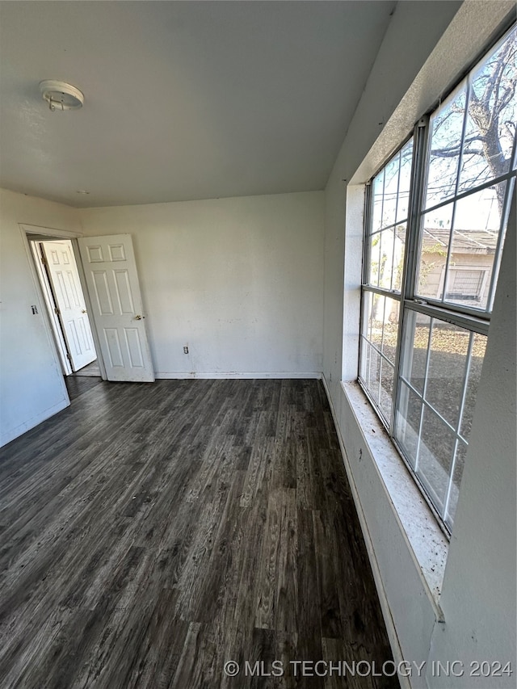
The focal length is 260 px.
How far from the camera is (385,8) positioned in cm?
94

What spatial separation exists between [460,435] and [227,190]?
315 centimetres

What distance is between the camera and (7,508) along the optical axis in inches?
72.7

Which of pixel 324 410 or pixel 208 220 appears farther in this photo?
pixel 208 220

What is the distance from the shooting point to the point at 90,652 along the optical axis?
109 cm

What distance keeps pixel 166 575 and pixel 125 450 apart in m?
1.28

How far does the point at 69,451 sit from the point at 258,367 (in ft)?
7.61

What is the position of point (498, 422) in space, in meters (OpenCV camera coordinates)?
(0.49, 0.16, 0.53)

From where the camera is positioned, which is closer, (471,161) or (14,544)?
(471,161)

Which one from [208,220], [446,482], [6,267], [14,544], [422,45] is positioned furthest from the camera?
[208,220]

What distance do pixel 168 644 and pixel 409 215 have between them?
2111 mm

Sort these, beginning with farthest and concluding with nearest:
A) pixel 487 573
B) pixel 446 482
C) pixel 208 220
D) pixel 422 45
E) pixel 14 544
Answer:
1. pixel 208 220
2. pixel 14 544
3. pixel 446 482
4. pixel 422 45
5. pixel 487 573

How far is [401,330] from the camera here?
1.25 meters

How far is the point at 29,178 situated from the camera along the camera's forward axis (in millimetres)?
2363

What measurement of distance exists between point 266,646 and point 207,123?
8.91 ft

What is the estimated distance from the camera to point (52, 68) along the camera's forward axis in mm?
1151

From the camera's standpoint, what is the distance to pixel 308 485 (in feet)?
6.13

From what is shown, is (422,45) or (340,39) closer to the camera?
(422,45)

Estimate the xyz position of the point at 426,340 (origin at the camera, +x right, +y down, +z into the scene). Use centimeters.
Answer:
(69, -2, 108)

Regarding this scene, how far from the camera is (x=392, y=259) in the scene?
147cm

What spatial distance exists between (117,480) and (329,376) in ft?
7.30

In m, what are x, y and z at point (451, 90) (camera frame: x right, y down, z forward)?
(0.65, -0.86, 0.89)

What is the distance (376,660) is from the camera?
1028mm
